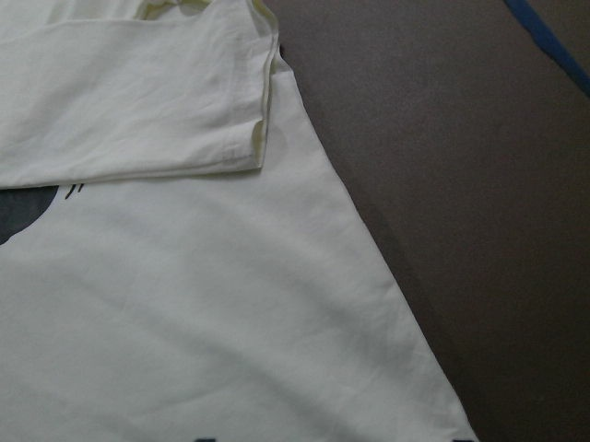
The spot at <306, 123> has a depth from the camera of 24.6 cm.
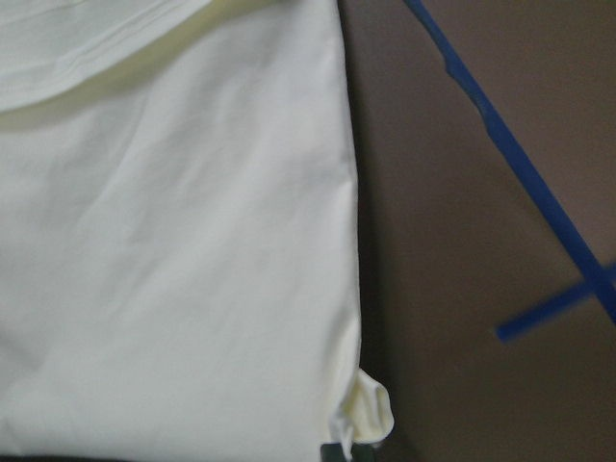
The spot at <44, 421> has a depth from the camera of 27.0 cm.
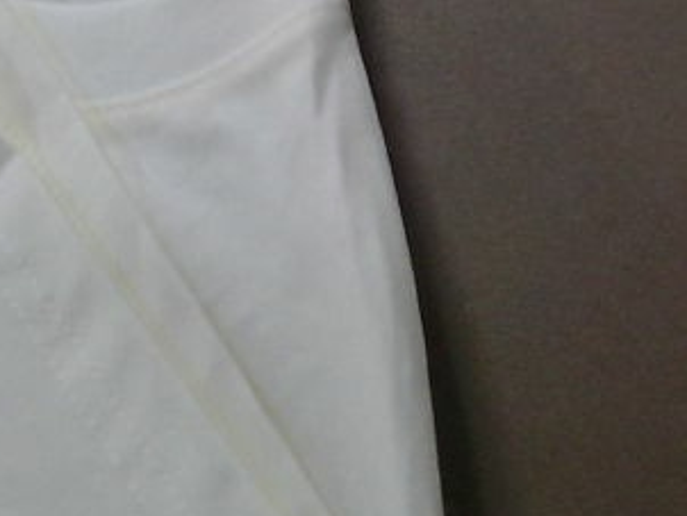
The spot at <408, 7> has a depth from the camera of 20.1 cm.
